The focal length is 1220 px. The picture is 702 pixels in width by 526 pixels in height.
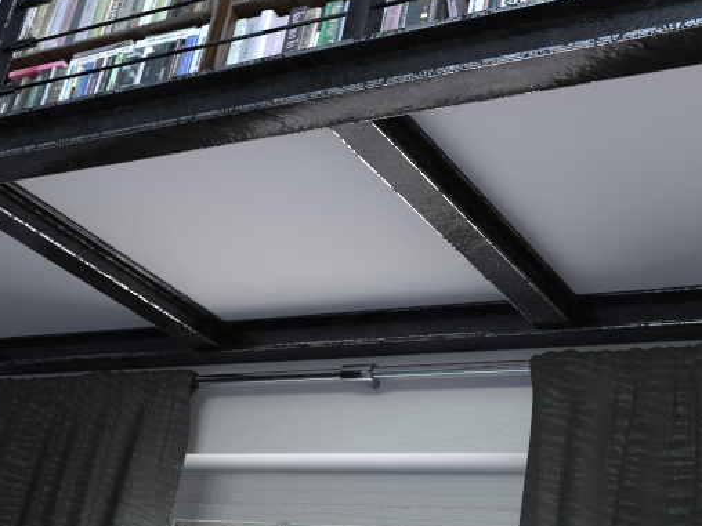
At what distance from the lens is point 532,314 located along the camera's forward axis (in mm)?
2376

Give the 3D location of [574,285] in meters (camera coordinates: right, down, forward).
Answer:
(0.44, 0.04, 2.38)

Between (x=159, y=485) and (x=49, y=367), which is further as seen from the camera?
(x=49, y=367)

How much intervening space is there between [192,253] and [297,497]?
25.7 inches

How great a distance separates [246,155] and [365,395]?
0.77 m

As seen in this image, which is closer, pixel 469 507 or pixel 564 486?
pixel 564 486

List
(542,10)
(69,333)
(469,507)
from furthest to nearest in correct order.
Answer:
(69,333), (469,507), (542,10)

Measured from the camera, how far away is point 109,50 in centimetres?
330

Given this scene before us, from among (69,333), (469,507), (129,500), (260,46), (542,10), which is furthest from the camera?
(69,333)

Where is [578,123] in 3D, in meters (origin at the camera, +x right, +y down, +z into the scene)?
(0.35, -0.21, 1.85)

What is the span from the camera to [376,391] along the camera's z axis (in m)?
2.68

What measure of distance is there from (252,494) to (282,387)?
281 mm

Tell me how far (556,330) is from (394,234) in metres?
0.38

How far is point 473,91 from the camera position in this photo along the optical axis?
1679 millimetres

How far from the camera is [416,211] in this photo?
2065 mm

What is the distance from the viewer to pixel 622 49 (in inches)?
60.3

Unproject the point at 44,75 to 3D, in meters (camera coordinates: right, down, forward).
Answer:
(-0.86, -0.53, 3.43)

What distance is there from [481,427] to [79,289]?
1.01m

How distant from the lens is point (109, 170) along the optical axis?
2.27 metres

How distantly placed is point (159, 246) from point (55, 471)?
72cm

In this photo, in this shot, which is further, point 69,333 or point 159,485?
point 69,333

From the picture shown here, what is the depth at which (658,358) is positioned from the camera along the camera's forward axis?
224 cm

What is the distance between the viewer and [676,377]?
2.21 m
